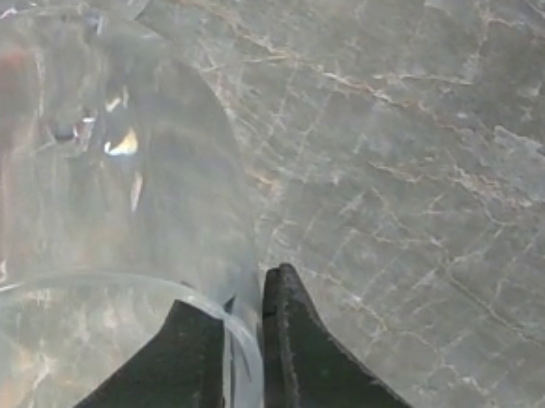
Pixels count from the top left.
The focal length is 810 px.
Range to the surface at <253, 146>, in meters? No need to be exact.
0.30 m
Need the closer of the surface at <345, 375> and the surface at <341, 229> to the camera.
the surface at <345, 375>
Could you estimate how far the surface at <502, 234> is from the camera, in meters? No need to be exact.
0.33 m
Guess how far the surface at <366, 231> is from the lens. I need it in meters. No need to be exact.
0.32 m
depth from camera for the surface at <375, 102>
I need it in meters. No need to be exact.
0.30 m
